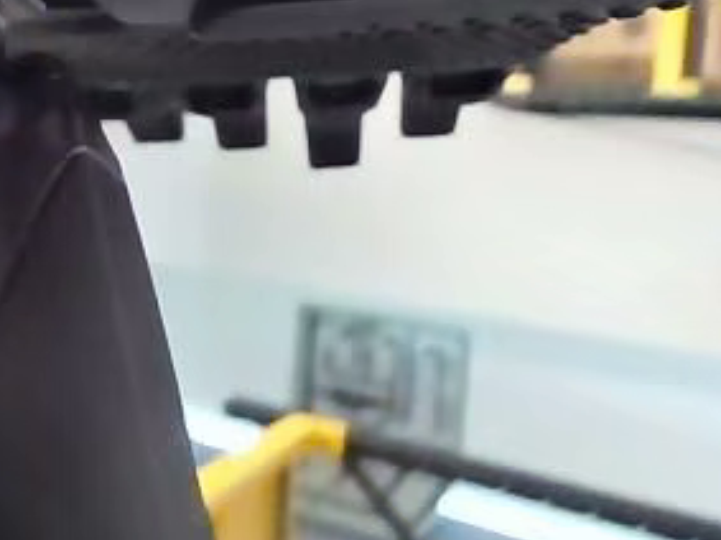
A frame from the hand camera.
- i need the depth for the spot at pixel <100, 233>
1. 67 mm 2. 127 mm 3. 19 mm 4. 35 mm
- 1
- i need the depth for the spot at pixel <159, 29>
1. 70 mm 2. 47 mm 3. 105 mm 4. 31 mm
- 1
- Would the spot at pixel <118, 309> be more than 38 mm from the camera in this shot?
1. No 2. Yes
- 2
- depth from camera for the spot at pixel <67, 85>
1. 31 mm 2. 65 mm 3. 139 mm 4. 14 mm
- 2
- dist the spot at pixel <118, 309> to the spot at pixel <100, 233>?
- 8 mm.
